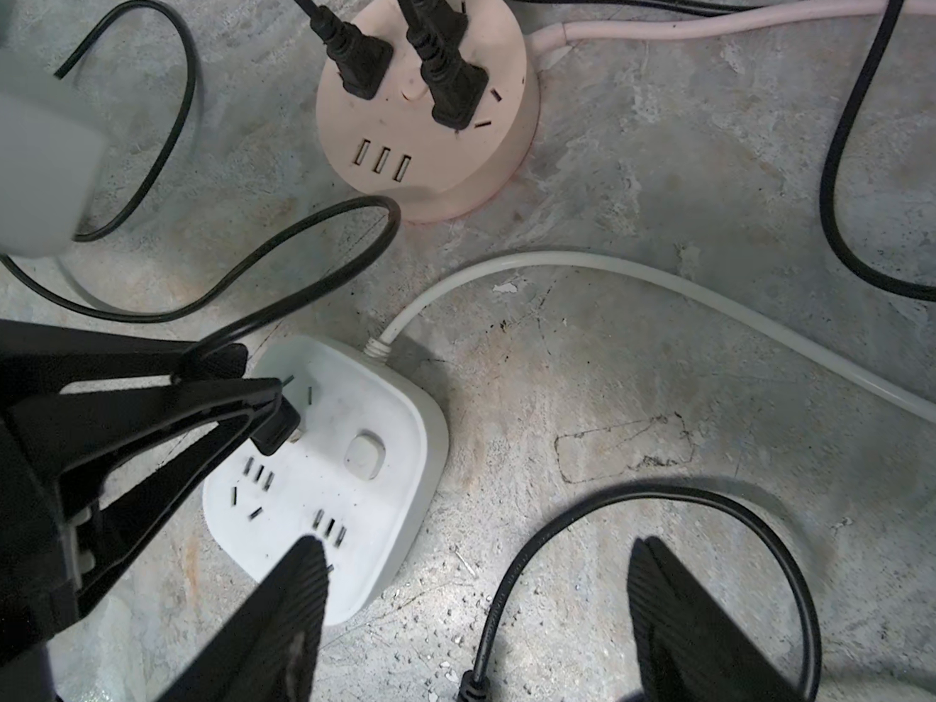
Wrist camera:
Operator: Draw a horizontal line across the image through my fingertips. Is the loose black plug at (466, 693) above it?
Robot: No.
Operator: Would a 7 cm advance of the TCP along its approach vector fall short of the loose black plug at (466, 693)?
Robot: No.
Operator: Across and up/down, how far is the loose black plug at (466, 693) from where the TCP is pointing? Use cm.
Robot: Left 0.2 cm / down 12.4 cm.
